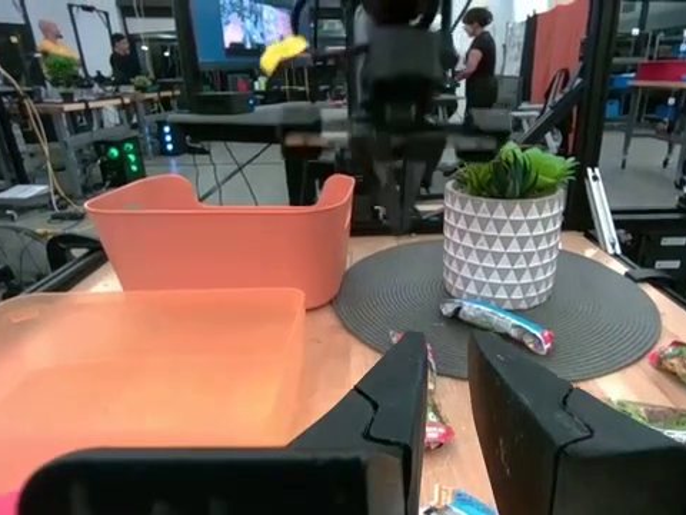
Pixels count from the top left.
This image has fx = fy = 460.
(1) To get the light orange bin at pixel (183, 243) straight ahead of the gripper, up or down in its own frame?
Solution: down
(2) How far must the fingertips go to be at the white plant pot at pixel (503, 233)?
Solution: about 0.39 metres
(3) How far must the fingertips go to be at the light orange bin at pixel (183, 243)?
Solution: about 0.43 metres
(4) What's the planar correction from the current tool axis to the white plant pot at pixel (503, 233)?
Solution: right 0.10 metres / down 0.08 metres
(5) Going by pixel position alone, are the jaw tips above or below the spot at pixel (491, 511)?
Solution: above
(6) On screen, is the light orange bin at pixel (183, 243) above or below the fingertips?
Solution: above
